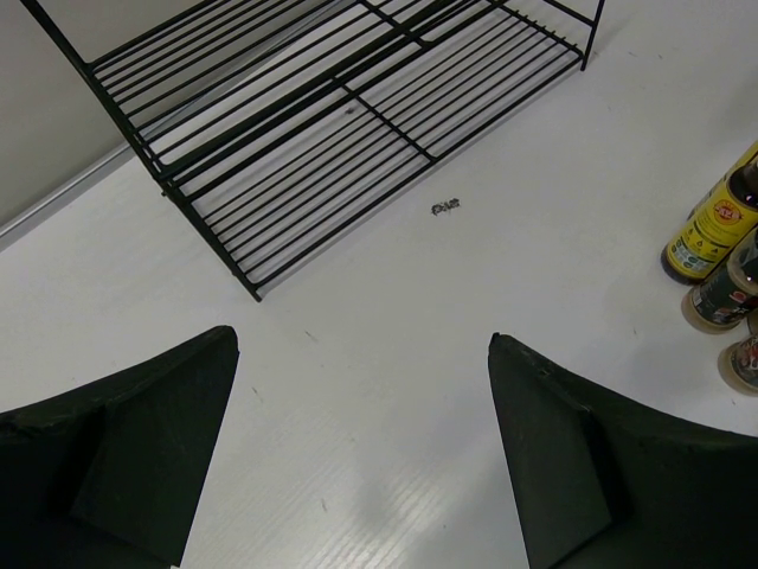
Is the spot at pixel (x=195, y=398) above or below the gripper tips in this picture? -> below
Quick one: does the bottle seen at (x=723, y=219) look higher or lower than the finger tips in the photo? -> higher
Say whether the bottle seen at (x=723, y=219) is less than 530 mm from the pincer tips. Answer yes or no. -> yes
